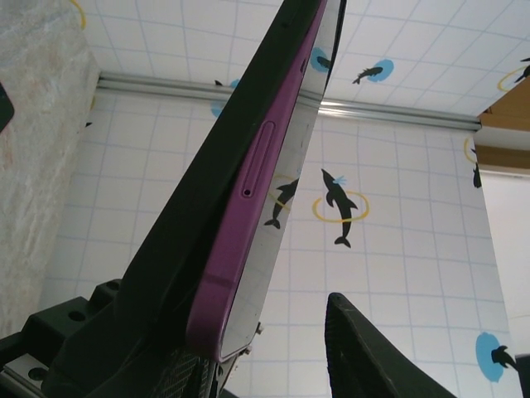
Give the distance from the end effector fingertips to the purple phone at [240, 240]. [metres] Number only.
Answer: 0.03
